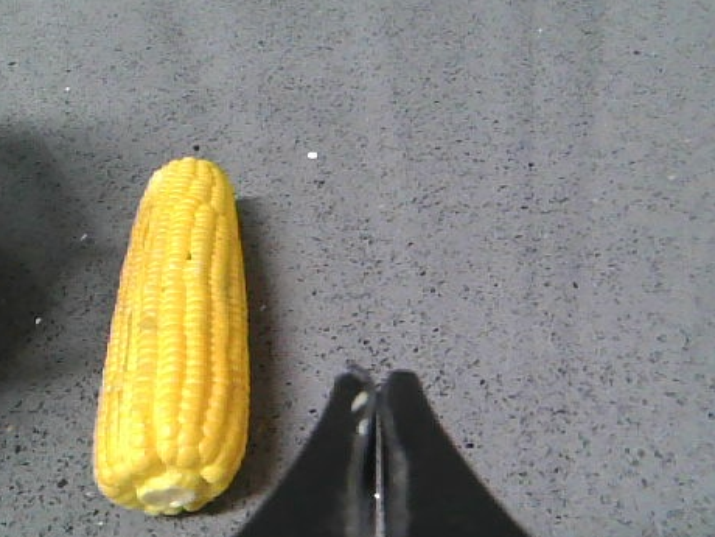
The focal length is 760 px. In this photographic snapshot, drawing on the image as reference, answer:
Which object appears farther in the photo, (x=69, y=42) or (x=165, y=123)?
(x=69, y=42)

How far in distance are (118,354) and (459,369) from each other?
0.126m

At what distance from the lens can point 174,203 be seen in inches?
12.53

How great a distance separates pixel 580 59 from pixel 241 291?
0.249 metres

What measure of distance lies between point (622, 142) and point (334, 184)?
145 mm

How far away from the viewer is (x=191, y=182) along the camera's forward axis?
0.329 meters

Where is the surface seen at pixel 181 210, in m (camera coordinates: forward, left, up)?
(0.314, 0.073, 0.024)

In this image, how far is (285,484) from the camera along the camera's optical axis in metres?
0.085

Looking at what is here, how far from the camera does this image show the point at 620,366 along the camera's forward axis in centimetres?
28.9

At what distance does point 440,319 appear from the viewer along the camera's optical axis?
31.5 cm

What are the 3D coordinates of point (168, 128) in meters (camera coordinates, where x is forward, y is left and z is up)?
(0.436, 0.108, 0.080)

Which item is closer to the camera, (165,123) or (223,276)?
(223,276)

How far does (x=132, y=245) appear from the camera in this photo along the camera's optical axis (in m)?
0.312

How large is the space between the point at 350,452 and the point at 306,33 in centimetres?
43.5

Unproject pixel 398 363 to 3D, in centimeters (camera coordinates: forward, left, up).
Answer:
(30.4, -1.6, -3.7)

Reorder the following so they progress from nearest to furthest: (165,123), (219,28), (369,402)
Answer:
1. (369,402)
2. (165,123)
3. (219,28)

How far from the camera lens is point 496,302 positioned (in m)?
0.317

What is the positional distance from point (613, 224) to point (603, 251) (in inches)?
0.68

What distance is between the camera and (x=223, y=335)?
275mm

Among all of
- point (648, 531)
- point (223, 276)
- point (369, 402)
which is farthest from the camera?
point (223, 276)

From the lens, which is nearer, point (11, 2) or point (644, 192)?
point (644, 192)

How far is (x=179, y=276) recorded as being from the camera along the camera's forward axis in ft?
0.942

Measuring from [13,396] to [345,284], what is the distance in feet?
0.470
